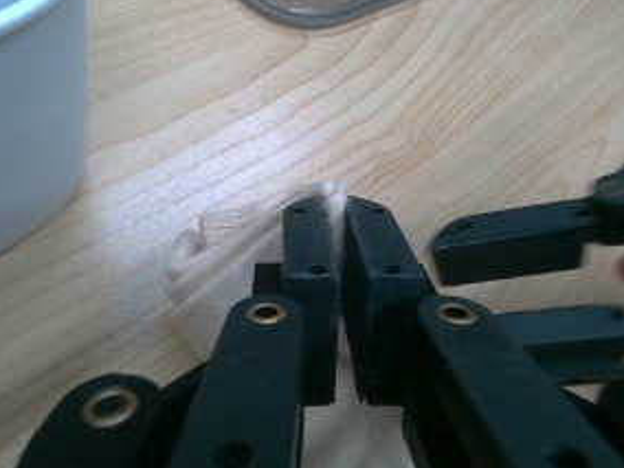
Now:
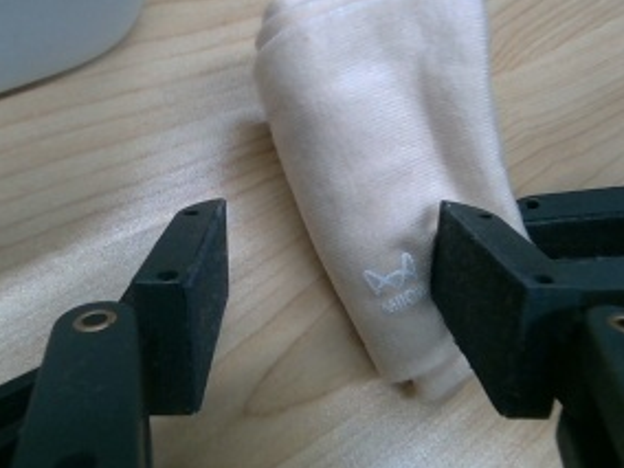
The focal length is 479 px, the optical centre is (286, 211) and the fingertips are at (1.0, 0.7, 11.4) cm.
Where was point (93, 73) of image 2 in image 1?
[46, 234]
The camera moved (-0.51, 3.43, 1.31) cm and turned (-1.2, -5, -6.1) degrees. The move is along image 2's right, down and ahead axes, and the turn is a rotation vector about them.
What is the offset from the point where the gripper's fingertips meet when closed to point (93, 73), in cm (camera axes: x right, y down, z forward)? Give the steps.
In image 1: (46, 234)
Lens distortion: small
Corrected for the turn = (46, 234) rotated by (1.2, 5, 6.1) degrees = (96, 201)
Disparity in y = 201 - 73 = 128 px
Pixels from centre = 201 - 211 = -10 px
Depth = (focal length * move down - pixels from centre * move ahead) / disparity = (479 * 3.43 - (-10) * 1.31) / 128 = (1642.97 - (-13.1)) / 128 = 1656.07 / 128 = 12.9 cm
Right of the camera = (x - centre x) * depth / focal length = (93 - 286) * 12.9 / 479 = -5.2 cm
Down from the camera = (y - centre y) * depth / focal length = (73 - 211) * 12.9 / 479 = -3.7 cm
From the fingertips = (right, down, depth) - fingertips = (-5.2, -3.7, 12.9) - (1.0, 0.7, 11.4) = (-6.2, -4.4, 1.5) cm
If I closed now, would that point be between the fingertips? no
